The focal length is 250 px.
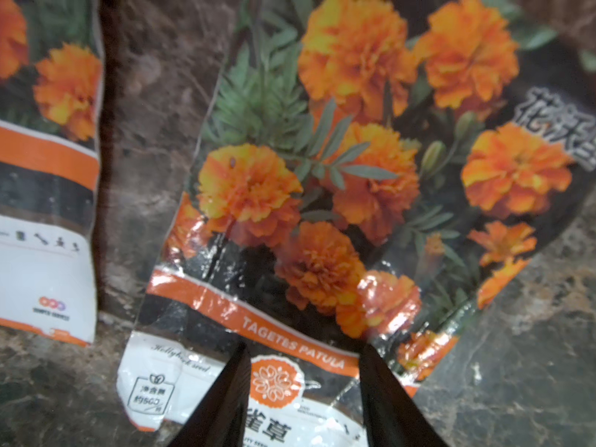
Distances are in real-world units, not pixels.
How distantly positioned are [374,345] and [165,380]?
84mm

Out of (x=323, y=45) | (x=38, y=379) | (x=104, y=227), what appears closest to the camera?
(x=323, y=45)

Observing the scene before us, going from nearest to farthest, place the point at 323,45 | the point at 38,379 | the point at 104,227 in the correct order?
the point at 323,45
the point at 104,227
the point at 38,379

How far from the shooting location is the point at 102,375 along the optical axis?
4.11 inches

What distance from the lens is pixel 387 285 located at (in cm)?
8.5

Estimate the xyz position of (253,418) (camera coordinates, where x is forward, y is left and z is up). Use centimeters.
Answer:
(11.0, 1.9, -7.9)

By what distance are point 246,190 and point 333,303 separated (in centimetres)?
4.7

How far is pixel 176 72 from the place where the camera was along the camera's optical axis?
6.6 cm

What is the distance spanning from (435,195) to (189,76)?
76 mm

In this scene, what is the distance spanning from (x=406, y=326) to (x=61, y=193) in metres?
0.12

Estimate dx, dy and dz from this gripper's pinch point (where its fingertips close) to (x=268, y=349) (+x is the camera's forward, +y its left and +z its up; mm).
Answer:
(0, 13, 3)

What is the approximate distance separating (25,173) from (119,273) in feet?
0.12

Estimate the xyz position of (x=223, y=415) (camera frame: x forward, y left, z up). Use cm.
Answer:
(6.8, 2.0, -4.8)

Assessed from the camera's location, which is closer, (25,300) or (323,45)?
(323,45)

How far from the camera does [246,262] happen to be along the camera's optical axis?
0.08m

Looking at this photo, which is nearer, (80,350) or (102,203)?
(102,203)

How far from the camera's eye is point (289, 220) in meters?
0.08

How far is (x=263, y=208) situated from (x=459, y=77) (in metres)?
0.06

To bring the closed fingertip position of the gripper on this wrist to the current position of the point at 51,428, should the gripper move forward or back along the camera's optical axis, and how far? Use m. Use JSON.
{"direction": "forward", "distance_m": 0.019}

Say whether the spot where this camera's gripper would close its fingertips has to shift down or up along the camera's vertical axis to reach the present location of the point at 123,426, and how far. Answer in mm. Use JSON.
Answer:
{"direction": "down", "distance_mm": 36}

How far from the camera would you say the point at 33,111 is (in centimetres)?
6.7

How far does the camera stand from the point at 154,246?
0.08 metres

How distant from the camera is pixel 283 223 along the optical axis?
78 mm

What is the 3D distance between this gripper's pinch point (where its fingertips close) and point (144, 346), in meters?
0.06

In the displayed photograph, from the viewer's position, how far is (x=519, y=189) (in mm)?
72

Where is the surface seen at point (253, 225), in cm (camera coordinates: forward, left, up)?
(7.9, 1.4, 0.0)

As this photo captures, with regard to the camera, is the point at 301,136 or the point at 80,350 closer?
the point at 301,136
